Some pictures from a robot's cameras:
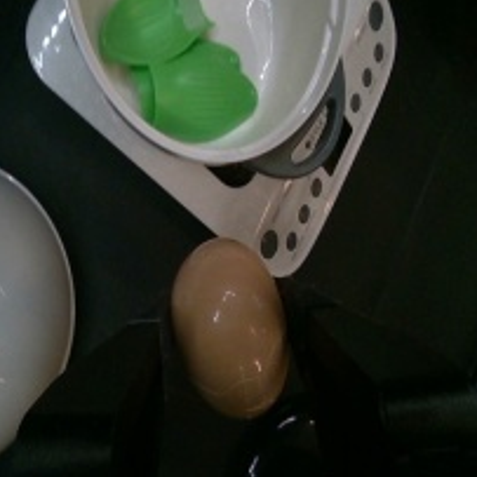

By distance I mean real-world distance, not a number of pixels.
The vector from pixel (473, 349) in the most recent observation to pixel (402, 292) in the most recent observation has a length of 79mm.
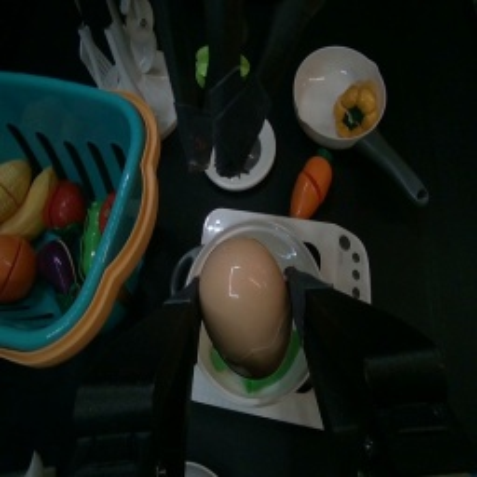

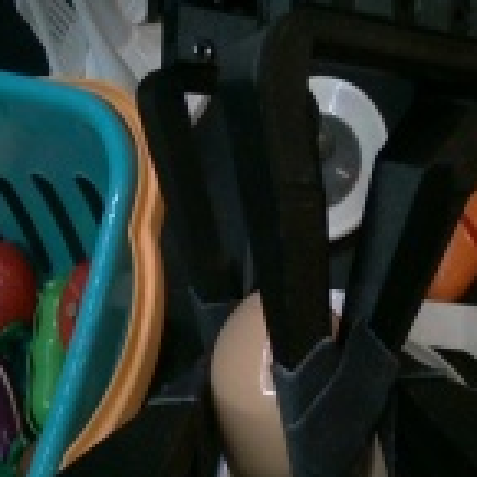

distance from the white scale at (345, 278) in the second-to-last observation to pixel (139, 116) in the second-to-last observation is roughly 235mm
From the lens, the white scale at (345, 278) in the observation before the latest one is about 305mm away.
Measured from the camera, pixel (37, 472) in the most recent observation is 193mm away.
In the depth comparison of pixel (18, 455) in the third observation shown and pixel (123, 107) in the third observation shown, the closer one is pixel (123, 107) in the third observation shown.
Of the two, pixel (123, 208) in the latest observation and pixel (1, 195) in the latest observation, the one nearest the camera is pixel (123, 208) in the latest observation.
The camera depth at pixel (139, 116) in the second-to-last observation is 259mm.
